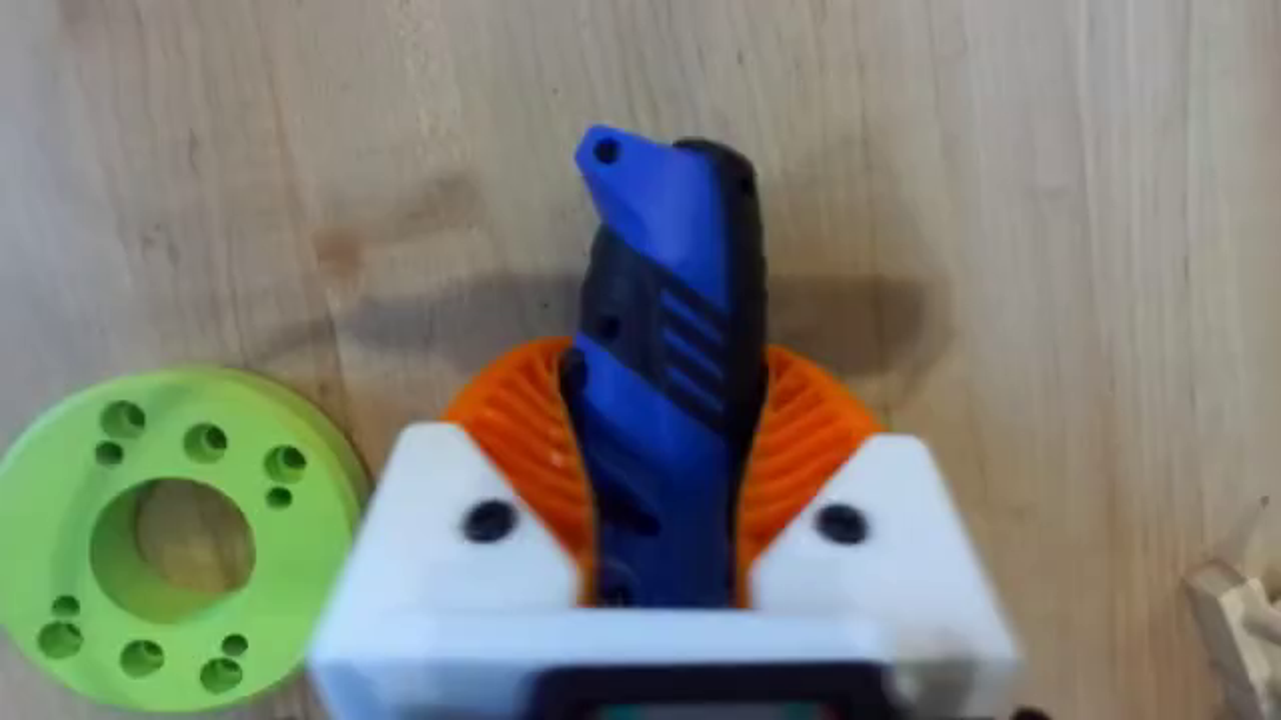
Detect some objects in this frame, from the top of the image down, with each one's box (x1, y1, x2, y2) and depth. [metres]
1. beige wooden piece: [0, 0, 1281, 720]; 0.229 m
2. green plastic ring: [0, 368, 366, 712]; 0.179 m

